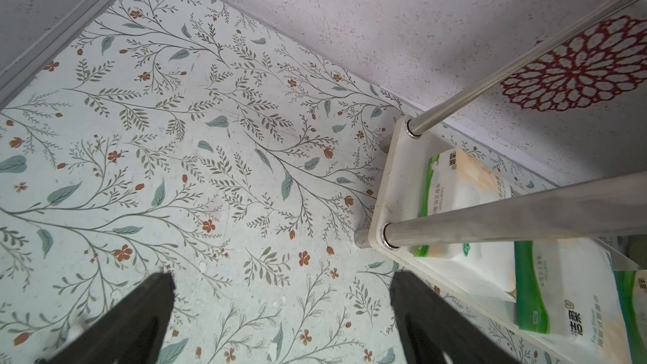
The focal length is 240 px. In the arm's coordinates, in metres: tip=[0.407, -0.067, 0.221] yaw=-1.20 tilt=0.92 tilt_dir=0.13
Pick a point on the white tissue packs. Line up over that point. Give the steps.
White tissue packs: pixel (566, 290)
Spot straight below the gripper: (234, 271)
Error right in the image: about 0.353 m
Error up in the image: about -0.019 m
Image right, in the arm's axes = (cos(yaw), sin(yaw)) = (cos(-1.20), sin(-1.20)) = (0.362, -0.932)
Image up, in the arm's axes = (-sin(yaw), cos(yaw)) = (0.932, 0.362)
Move = error right * image right + error up * image up = 0.353 * (0.362, -0.932) + (-0.019) * (0.932, 0.362) = (0.110, -0.336) m
Goal = tip + move = (0.407, -0.067) + (0.110, -0.336) = (0.517, -0.403) m
Distance to move = sqrt(0.110^2 + (-0.336)^2) = 0.354 m
Lined up before moving (within 0.02 m)? 0.354 >= 0.02, so no
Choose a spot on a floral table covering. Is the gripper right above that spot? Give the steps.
Floral table covering: pixel (183, 158)
Spot straight below the gripper: (234, 271)
Error right in the image: about -0.074 m
Error up in the image: about 0.123 m
Image right, in the arm's axes = (cos(yaw), sin(yaw)) = (cos(-1.20), sin(-1.20)) = (0.362, -0.932)
Image up, in the arm's axes = (-sin(yaw), cos(yaw)) = (0.932, 0.362)
Move = error right * image right + error up * image up = -0.074 * (0.362, -0.932) + 0.123 * (0.932, 0.362) = (0.088, 0.113) m
Goal = tip + move = (0.407, -0.067) + (0.088, 0.113) = (0.495, 0.046) m
Distance to move = sqrt(0.088^2 + 0.113^2) = 0.143 m
Lined up (within 0.02 m)? 0.143 >= 0.02, so no
